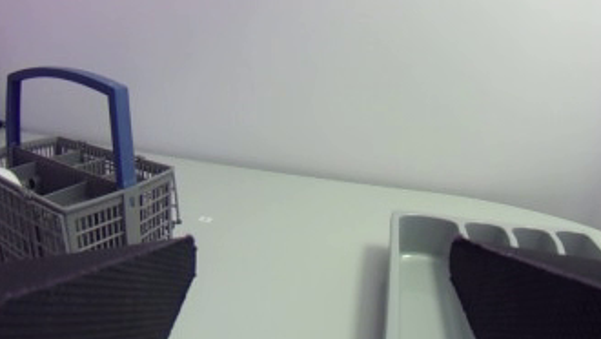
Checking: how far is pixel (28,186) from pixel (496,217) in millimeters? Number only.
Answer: 701
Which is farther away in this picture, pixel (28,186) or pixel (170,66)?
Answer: pixel (170,66)
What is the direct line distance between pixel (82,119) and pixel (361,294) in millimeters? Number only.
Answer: 802
